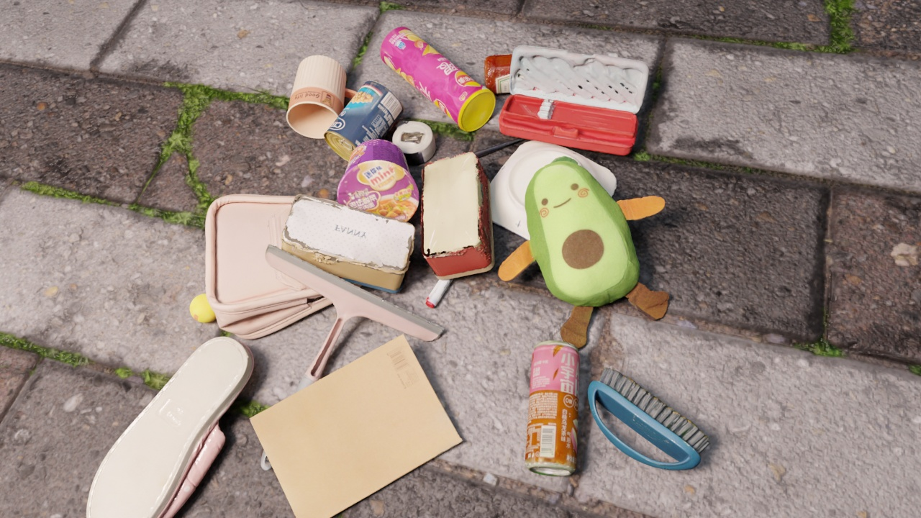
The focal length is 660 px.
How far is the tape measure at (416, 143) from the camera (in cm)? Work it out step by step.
Opposite edges: (391, 140), (435, 140)
Physical size: about 6.7 cm
Size in pixels = 435 - 391 = 44 px
Depth = focal length * physical size / size in pixels = 660 * 6.7 / 44 = 100.5 cm
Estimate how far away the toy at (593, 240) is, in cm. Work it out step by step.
Opposite edges: (578, 162), (578, 348)
Physical size: about 23.7 cm
Size in pixels = 348 - 162 = 186 px
Depth = focal length * physical size / size in pixels = 660 * 23.7 / 186 = 84.1 cm
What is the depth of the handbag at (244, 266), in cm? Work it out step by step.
Opposite edges: (254, 194), (254, 339)
Physical size: about 20.2 cm
Size in pixels = 339 - 194 = 145 px
Depth = focal length * physical size / size in pixels = 660 * 20.2 / 145 = 91.9 cm
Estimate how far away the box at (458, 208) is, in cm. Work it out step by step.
Opposite edges: (450, 157), (458, 278)
Physical size: about 16.4 cm
Size in pixels = sqrt((458 - 450)^2 + (278 - 157)^2) = 121 px
Depth = focal length * physical size / size in pixels = 660 * 16.4 / 121 = 89.5 cm
